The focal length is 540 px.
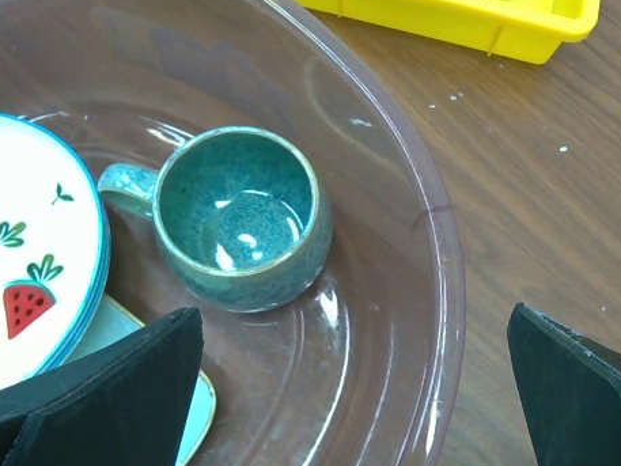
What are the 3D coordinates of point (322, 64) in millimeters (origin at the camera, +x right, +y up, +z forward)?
(6, 79, 255)

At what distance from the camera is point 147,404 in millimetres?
114

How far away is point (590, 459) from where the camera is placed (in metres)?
0.092

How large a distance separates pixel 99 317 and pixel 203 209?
3.69 inches

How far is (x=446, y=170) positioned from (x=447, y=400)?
0.771 feet

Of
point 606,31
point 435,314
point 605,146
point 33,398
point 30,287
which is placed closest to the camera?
point 33,398

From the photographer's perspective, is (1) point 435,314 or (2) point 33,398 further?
(1) point 435,314

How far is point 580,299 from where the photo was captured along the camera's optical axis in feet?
1.206

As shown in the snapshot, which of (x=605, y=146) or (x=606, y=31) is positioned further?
(x=606, y=31)

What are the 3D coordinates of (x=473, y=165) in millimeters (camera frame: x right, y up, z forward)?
(125, 52, 402)

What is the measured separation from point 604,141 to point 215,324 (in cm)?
32.8

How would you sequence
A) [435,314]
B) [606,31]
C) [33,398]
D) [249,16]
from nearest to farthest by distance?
[33,398] < [435,314] < [249,16] < [606,31]

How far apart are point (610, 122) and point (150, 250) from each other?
1.207 feet

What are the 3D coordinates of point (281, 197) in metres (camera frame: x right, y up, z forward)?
(-0.019, 0.024, 0.377)

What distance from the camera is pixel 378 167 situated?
25.7 centimetres

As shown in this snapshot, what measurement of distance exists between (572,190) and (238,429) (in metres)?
0.298

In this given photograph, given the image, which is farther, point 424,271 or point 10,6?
point 10,6

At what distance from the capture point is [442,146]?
0.407 m

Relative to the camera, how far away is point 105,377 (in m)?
0.097

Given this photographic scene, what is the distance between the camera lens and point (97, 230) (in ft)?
1.085

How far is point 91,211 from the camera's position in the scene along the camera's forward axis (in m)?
0.336

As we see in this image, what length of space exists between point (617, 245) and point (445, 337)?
0.817 ft

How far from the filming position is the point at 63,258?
0.331 meters
